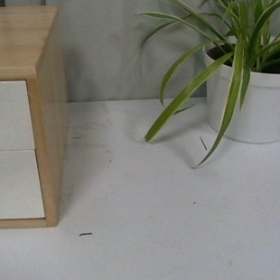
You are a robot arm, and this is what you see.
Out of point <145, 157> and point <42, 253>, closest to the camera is point <42, 253>.
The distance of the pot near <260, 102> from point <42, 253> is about 15 inches.
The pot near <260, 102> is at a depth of 21 inches.
